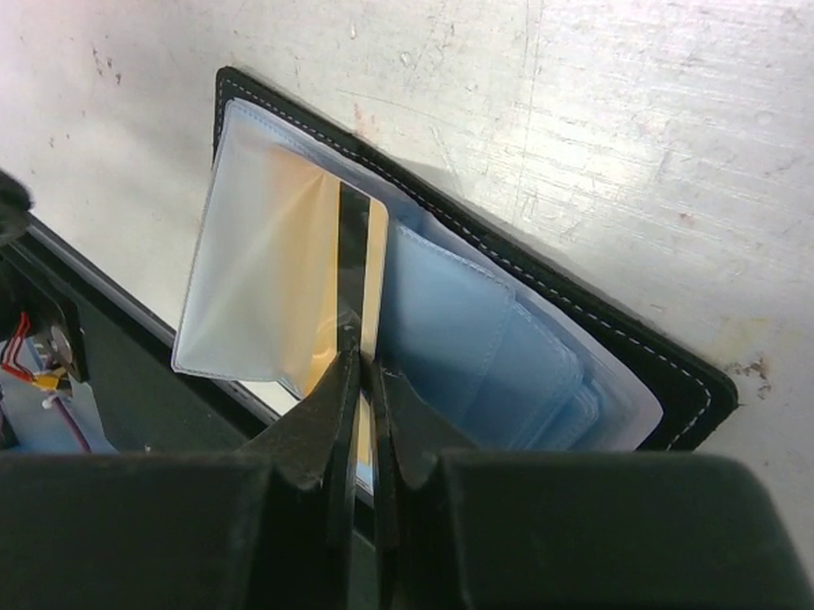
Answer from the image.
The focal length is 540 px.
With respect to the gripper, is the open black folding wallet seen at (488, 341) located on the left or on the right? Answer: Right.
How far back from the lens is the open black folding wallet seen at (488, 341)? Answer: About 122 millimeters.
